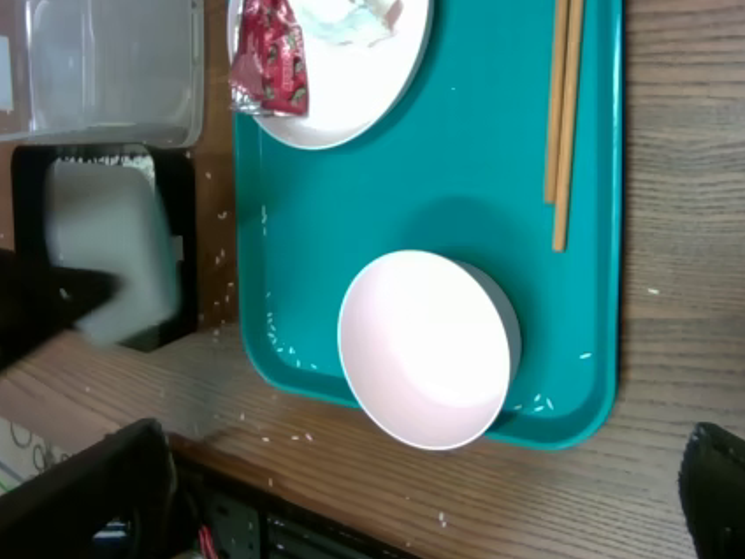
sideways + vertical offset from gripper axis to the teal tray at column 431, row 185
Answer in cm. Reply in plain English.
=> The gripper should go 0.3 centimeters right and 5.1 centimeters down.
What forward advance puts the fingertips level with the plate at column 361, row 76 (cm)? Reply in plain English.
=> 33.8 centimeters in the pointing direction.
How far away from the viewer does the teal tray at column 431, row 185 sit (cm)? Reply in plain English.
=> 37.9 centimeters.
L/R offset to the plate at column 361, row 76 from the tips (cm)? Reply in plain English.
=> Should be 4.6 centimeters left.
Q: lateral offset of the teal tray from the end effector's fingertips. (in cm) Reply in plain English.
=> It's 0.3 centimeters right.
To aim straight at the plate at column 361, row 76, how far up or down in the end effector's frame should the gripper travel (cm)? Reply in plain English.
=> I'd say 1.2 centimeters up.
